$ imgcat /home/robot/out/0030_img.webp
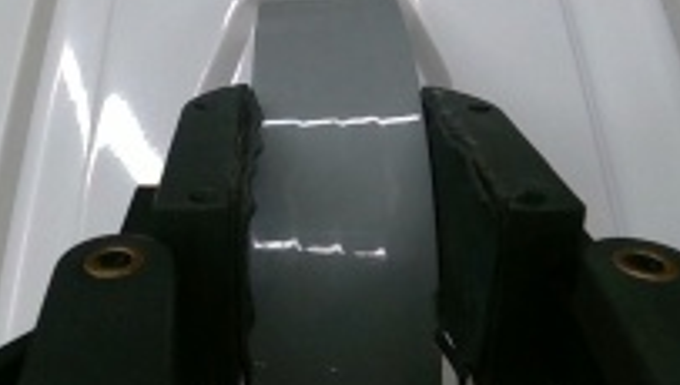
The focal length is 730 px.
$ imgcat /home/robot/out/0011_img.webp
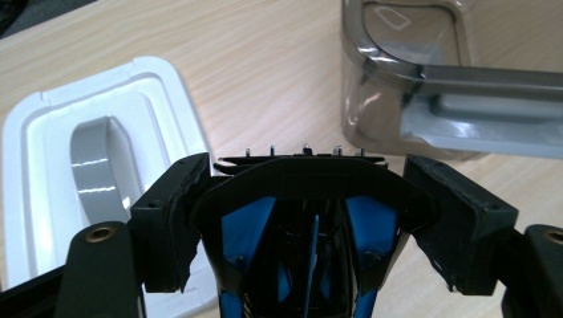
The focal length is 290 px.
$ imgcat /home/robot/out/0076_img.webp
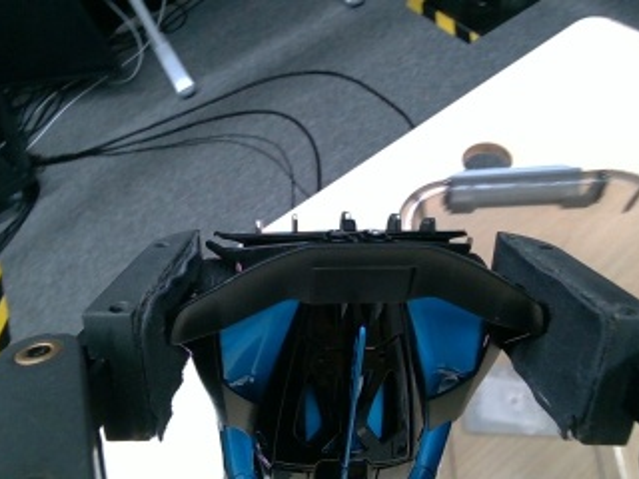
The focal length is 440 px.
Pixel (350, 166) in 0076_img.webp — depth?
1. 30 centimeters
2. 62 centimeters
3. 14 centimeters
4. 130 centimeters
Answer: 4.
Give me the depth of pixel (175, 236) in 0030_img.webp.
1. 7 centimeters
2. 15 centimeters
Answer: 1.
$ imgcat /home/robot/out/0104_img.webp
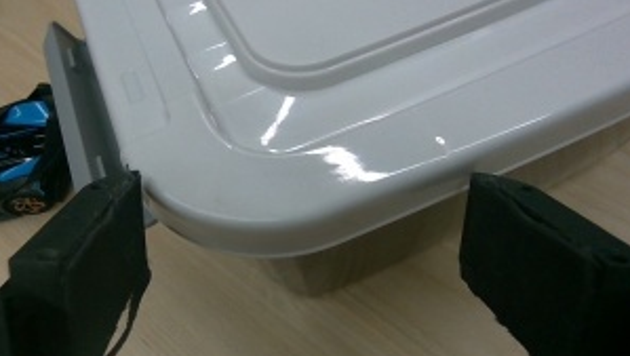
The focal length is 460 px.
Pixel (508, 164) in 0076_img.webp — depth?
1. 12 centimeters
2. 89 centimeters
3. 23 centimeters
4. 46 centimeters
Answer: 4.
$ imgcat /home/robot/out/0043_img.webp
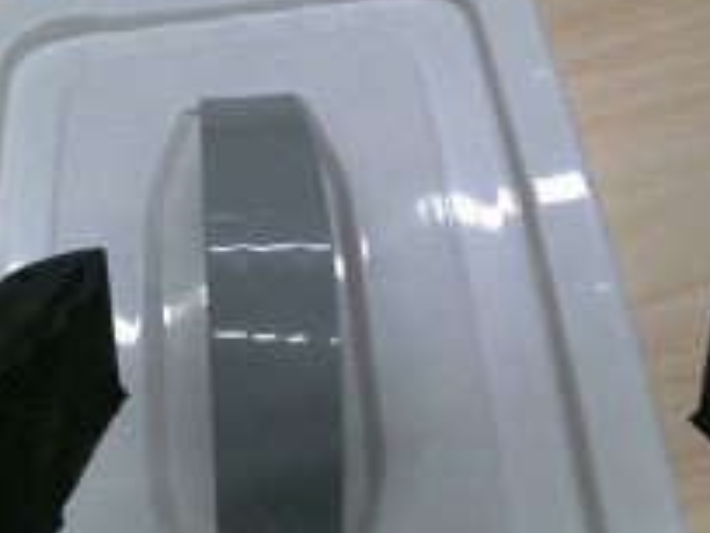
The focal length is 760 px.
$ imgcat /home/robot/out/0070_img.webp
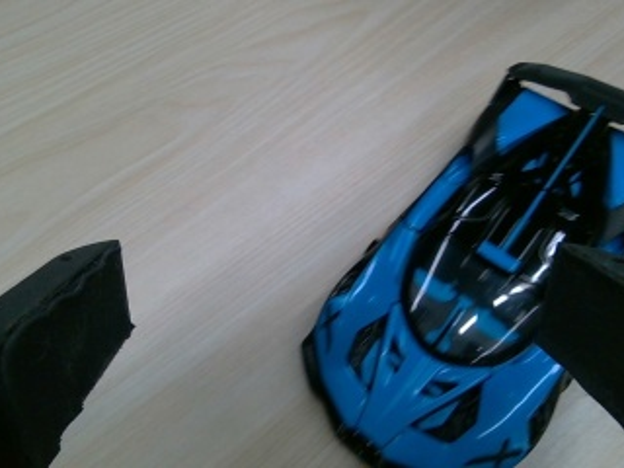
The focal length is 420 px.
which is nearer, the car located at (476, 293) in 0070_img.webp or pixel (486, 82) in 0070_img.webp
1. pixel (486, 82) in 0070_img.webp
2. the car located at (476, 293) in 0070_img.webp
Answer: 2.
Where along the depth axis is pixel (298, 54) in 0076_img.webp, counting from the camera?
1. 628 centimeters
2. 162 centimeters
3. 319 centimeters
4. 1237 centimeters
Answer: 2.
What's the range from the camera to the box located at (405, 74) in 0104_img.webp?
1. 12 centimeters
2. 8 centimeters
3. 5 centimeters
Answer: 1.
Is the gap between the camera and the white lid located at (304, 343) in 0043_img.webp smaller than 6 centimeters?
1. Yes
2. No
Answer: 2.
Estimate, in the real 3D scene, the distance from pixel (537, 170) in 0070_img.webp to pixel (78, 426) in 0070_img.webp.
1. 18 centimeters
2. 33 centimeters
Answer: 1.
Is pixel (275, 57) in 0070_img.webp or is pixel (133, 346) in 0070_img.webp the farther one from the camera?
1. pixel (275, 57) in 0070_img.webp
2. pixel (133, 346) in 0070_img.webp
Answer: 1.
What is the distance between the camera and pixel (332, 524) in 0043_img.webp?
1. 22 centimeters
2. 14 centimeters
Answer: 2.
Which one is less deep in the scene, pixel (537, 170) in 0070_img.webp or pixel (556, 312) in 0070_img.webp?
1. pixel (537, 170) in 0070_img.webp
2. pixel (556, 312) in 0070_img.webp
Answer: 2.
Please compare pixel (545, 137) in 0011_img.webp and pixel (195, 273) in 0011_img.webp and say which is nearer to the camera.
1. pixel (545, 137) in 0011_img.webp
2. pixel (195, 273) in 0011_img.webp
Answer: 1.
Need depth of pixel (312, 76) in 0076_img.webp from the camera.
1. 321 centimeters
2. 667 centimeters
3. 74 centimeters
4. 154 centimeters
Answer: 4.
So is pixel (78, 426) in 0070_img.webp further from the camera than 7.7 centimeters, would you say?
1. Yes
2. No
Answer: 1.
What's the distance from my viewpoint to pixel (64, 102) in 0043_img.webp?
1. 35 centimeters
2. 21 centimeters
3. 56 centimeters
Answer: 2.
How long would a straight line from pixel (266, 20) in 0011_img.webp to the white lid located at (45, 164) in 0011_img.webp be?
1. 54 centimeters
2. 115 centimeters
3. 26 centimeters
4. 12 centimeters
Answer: 3.
